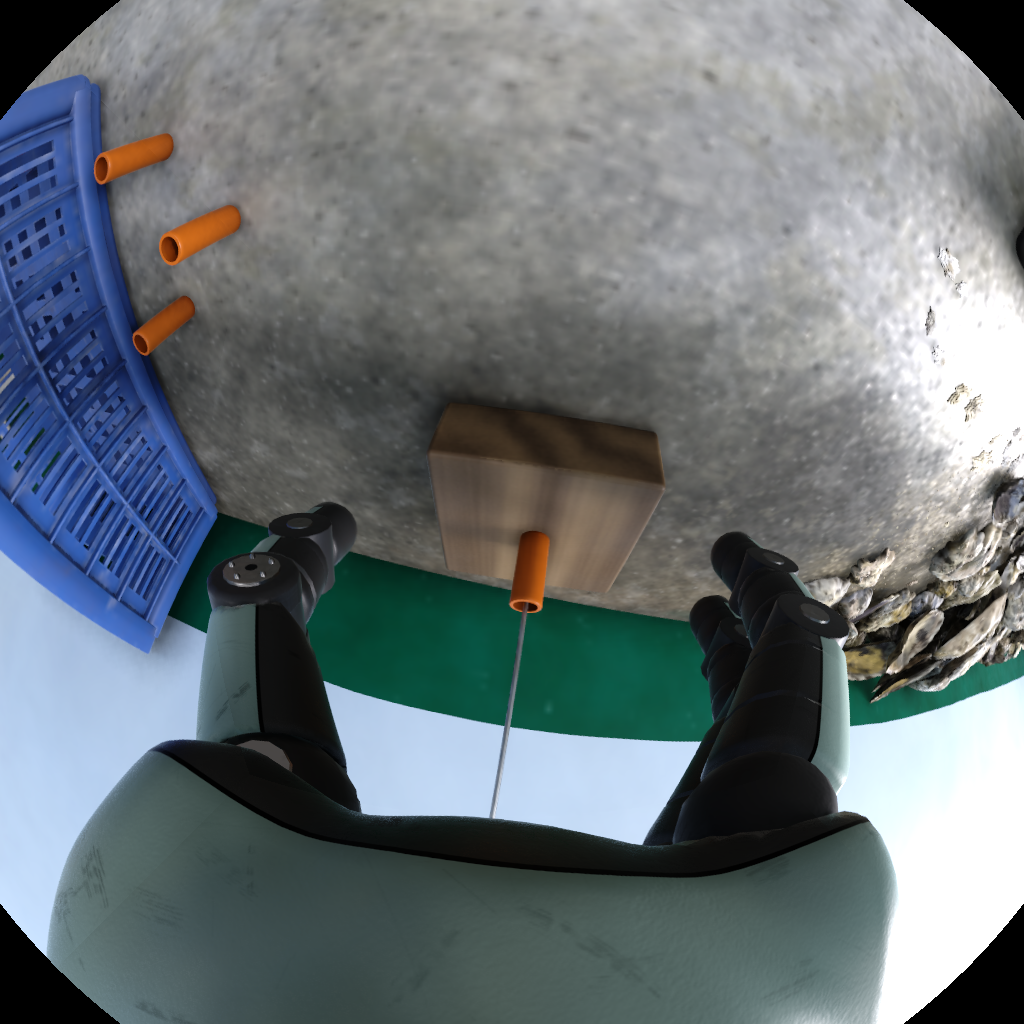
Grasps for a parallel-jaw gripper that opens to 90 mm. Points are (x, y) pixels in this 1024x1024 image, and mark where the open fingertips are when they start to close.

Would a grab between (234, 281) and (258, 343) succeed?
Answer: No

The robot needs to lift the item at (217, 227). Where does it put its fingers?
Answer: [[207, 191], [227, 258]]

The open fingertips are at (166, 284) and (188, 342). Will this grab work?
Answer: Yes

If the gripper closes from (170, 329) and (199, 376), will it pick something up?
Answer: No

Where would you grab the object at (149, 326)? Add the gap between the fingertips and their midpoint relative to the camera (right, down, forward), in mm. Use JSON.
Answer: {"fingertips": [[162, 289], [191, 339]], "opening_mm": 38, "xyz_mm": [-191, -113, 142]}

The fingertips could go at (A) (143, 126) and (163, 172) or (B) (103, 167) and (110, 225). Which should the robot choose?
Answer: A

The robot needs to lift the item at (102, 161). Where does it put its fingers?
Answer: [[151, 117], [152, 185]]

